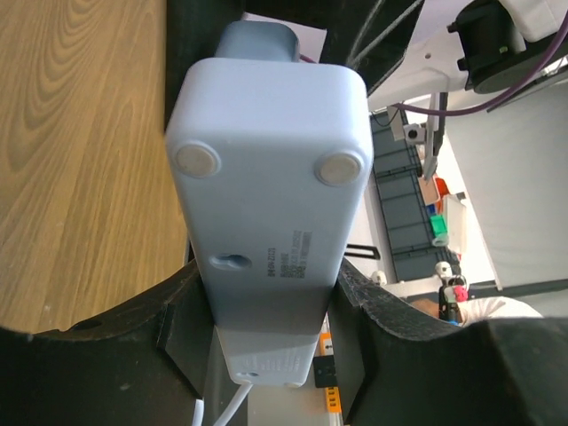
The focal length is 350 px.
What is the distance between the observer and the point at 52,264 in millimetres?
235

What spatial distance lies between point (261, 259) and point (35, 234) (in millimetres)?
206

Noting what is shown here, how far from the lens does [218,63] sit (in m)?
0.08

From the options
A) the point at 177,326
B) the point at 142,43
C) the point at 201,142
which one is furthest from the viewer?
the point at 142,43

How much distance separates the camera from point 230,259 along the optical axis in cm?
9.9

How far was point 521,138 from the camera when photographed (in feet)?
8.76

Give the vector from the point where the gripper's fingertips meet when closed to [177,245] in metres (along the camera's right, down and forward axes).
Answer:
(-0.111, 0.013, 0.225)

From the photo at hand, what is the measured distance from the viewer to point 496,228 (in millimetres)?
2513

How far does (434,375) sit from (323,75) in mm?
61

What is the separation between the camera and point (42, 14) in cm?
27.3

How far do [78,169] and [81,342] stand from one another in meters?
0.27

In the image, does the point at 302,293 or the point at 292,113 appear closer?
the point at 292,113

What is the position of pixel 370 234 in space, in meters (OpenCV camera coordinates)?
(0.600, 0.120, 2.482)

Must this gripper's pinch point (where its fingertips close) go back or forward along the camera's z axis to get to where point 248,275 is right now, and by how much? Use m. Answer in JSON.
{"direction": "back", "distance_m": 0.046}

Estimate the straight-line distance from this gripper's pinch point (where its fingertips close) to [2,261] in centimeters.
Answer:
17.4

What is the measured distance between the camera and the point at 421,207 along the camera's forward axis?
94.96 inches

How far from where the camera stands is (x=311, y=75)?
75mm

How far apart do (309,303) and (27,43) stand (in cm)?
29.0

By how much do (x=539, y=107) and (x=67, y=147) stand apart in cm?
335.4

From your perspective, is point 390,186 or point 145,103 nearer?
point 145,103

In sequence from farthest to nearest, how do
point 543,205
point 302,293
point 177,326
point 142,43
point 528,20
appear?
point 543,205 → point 142,43 → point 528,20 → point 302,293 → point 177,326

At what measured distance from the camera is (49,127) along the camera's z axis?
0.26m

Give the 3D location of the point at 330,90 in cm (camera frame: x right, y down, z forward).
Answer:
(0.9, -2.7, 7.2)

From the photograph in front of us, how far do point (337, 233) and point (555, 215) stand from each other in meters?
2.98

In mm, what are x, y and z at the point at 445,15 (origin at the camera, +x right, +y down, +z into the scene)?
(323, -410, 696)

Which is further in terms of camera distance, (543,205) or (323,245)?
(543,205)

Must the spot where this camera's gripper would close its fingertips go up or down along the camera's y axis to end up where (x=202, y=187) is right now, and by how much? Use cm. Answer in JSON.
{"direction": "up", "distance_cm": 2.3}
